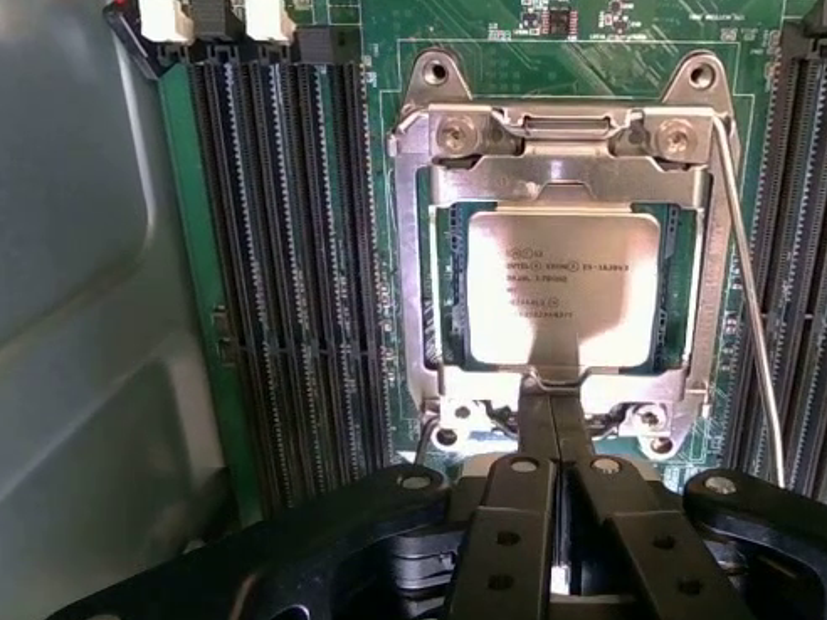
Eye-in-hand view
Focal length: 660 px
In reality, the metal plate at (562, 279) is 0.043m wide.
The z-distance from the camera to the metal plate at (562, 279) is 0.150m.
